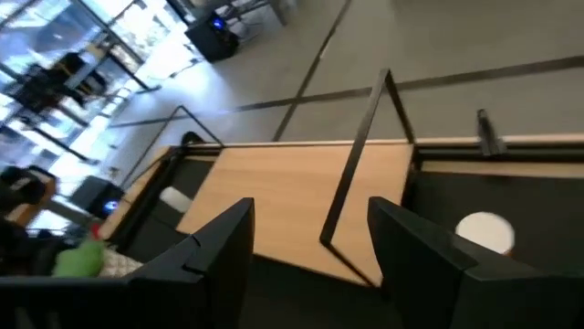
As the crow flies, the shelf at pixel (273, 197) to the point at (571, 246) is thirty-two centimetres.
The distance between the camera and the point at (528, 110) comes out to one hundred seventeen centimetres.
The image puts the point at (571, 246) at a depth of twenty-nine centimetres.
The camera is separated from the shelf at pixel (273, 197) by forty centimetres.
